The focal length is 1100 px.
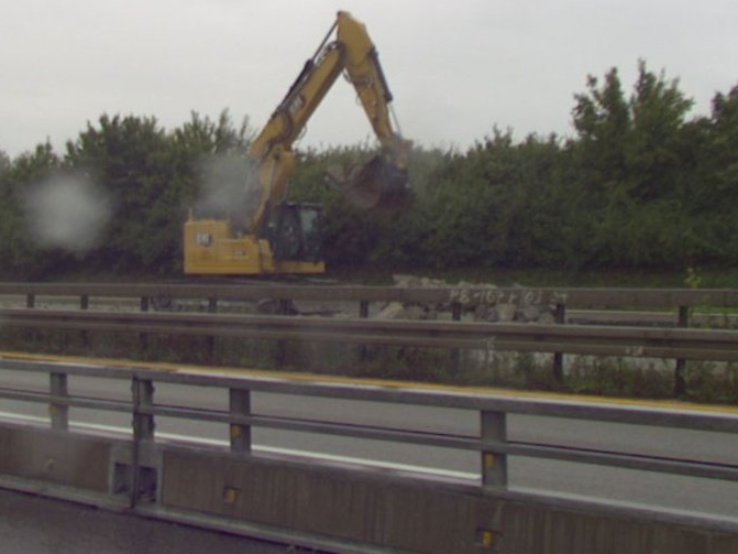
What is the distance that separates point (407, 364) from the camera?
560 inches

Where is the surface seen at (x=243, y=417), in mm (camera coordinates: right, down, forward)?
(-1189, 1284, 10278)

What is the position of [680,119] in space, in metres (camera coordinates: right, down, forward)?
(10.01, -5.07, 38.46)

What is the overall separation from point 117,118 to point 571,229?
897 inches

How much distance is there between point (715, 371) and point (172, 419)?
590 centimetres

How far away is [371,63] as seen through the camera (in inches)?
1178

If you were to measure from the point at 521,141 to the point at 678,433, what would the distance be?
3492 centimetres

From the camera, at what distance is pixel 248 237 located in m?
31.9

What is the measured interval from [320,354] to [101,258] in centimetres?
3731

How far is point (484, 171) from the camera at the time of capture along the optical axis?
4268 cm

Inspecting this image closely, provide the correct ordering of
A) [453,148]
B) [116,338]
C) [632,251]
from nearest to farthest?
[116,338] → [632,251] → [453,148]

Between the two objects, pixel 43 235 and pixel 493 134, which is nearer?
pixel 493 134

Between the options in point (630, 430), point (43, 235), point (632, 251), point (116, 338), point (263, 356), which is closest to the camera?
point (630, 430)

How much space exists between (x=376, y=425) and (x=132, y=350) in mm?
7784

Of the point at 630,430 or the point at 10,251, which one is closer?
the point at 630,430

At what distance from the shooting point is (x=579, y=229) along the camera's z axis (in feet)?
130

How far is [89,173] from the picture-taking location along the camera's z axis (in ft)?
163

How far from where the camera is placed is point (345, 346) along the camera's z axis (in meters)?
15.0

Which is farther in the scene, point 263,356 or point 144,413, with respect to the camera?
point 263,356

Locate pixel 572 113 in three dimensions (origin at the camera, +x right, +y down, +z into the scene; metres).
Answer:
(7.09, -5.71, 41.17)

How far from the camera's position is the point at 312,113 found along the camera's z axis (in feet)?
103

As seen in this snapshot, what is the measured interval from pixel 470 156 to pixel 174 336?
1132 inches

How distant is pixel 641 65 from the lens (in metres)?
39.5
